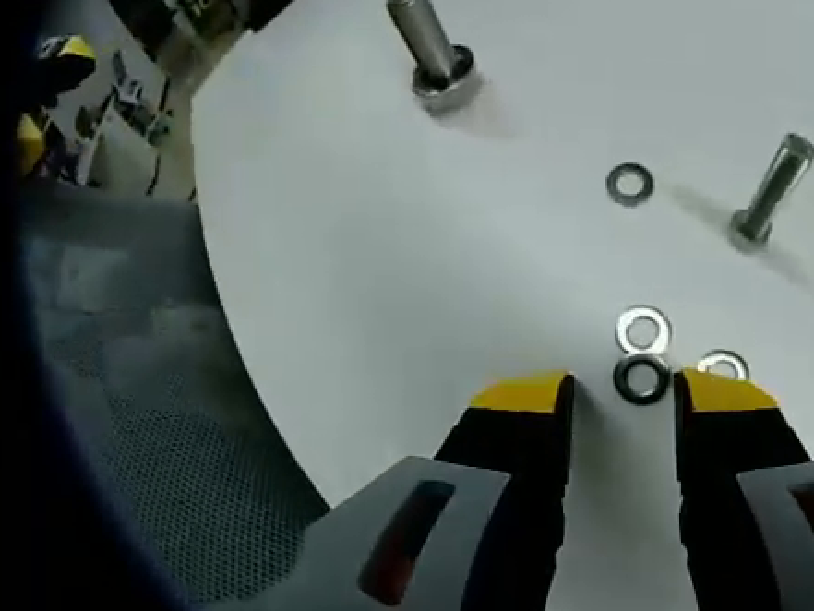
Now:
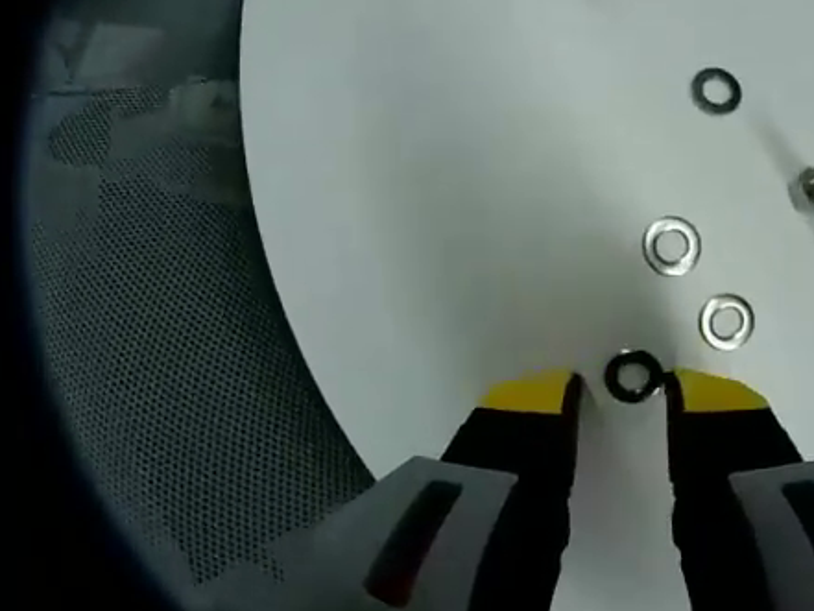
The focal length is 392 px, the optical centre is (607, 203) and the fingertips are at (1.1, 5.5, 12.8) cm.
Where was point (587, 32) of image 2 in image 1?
[503, 175]
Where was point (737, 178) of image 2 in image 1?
[676, 249]
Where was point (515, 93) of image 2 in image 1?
[459, 247]
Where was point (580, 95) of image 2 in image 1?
[514, 231]
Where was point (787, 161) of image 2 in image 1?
[715, 215]
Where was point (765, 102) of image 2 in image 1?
[674, 171]
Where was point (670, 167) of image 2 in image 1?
[614, 264]
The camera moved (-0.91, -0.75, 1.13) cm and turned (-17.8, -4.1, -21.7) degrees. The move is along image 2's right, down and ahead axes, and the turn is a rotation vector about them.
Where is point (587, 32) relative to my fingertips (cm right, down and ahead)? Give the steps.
In image 1: (503, 175)
Lens distortion: too large to triangulate
Estimated depth: about 14.3 cm
Right of the camera: about -0.8 cm
Down from the camera: about -6.7 cm
Offset = (right, down, depth) - fingertips = (-0.8, -6.7, 14.3) - (1.1, 5.5, 12.8) = (-1.9, -12.2, 1.5) cm
Between the fingers? no
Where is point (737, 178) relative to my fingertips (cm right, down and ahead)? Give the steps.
In image 1: (676, 249)
Lens distortion: too large to triangulate
Estimated depth: about 13.3 cm
Right of the camera: about 4.6 cm
Down from the camera: about -0.9 cm
Offset = (right, down, depth) - fingertips = (4.6, -0.9, 13.3) - (1.1, 5.5, 12.8) = (3.5, -6.4, 0.5) cm
Between the fingers? no
